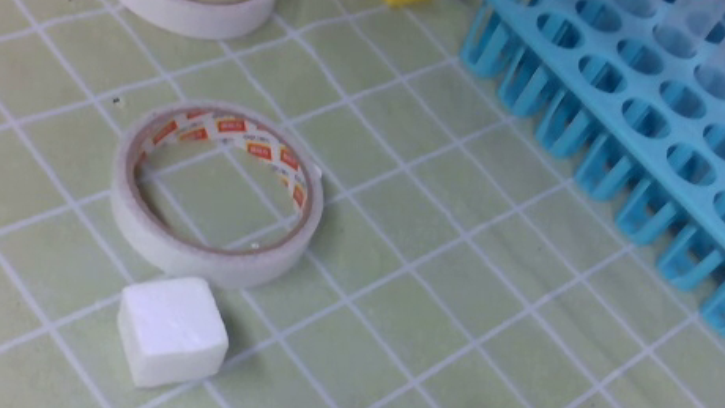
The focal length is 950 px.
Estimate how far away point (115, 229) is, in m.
0.415
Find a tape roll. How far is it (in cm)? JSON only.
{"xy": [208, 120], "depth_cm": 45.0}
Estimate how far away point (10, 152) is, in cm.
42.1
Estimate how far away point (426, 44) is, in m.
0.546
